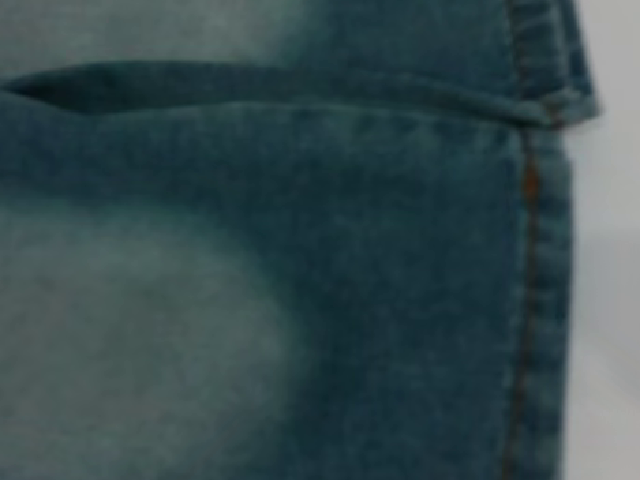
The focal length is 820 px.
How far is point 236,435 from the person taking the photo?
252mm

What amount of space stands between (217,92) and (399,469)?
0.447 ft

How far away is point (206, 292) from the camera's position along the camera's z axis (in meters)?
0.27

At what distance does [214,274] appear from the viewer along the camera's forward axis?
26.9cm

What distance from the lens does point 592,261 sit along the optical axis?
263 millimetres

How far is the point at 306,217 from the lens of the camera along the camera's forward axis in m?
0.27

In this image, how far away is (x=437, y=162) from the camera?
0.873ft

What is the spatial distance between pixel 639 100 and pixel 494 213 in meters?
0.07

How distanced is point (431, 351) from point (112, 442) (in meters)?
0.10

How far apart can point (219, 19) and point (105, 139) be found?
0.07m

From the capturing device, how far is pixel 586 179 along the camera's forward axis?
273 mm

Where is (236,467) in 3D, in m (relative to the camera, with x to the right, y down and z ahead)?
(-0.025, 0.068, 0.249)

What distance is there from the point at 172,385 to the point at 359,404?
0.191 ft

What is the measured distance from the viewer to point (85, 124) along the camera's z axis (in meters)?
0.27

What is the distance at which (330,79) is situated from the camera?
0.27 metres

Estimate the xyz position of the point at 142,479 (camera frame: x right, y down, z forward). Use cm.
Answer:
(-5.2, 7.1, 24.9)

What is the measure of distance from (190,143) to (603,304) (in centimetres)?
14.1

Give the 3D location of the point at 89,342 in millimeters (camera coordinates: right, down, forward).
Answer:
(-73, 32, 264)
